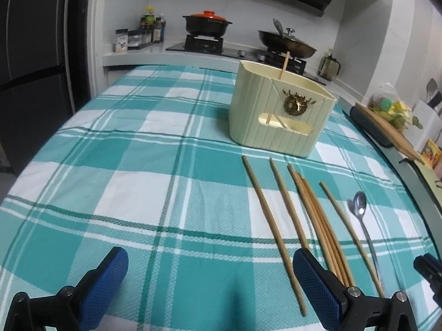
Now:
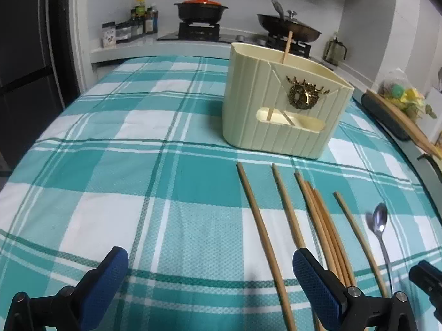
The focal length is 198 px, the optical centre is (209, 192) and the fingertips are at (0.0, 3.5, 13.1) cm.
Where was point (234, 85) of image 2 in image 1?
[242, 95]
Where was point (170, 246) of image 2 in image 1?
[193, 211]
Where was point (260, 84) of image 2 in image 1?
[263, 95]
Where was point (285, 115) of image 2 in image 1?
[281, 120]
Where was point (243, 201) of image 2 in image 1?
[248, 182]
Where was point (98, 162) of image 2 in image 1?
[126, 148]
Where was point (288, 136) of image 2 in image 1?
[282, 137]
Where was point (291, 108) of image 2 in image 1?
[286, 114]
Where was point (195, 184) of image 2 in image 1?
[210, 168]
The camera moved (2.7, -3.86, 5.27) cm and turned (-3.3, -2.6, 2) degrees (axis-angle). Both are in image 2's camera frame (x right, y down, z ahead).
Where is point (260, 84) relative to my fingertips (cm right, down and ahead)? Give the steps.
Same point in image 1: (263, 95)
Lens distortion: significant, but it mostly cancels in the depth
With the camera's turn undone = (263, 95) rotated by (3.3, 2.6, -2) degrees = (271, 77)
Disparity in x = 271 - 260 = 11 px
Pixels from centre = 271 - 209 = 62 px
Depth = (focal length · move right - pixels from centre · move ahead) / disparity = (198 · 2.7 - 62 · 5.27) / 11 = (534.6 - 326.74) / 11 = 207.86 / 11 = 18.9 cm
Right of the camera ≈ 5.7 cm
Down from the camera ≈ -12.0 cm
From the fingertips = (right, down, depth) - fingertips = (5.7, -12.0, 18.9) - (0.0, 3.5, 13.1) = (5.7, -15.5, 5.8) cm
Is that point where the fingertips would close? no
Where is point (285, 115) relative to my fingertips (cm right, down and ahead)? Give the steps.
Same point in image 1: (281, 120)
Lens distortion: too large to triangulate
Depth ≈ 21.3 cm
Right of the camera ≈ 9.2 cm
Down from the camera ≈ -9.3 cm
From the fingertips = (right, down, depth) - fingertips = (9.2, -9.3, 21.3) - (0.0, 3.5, 13.1) = (9.2, -12.8, 8.2) cm
Is that point where the fingertips would close? no
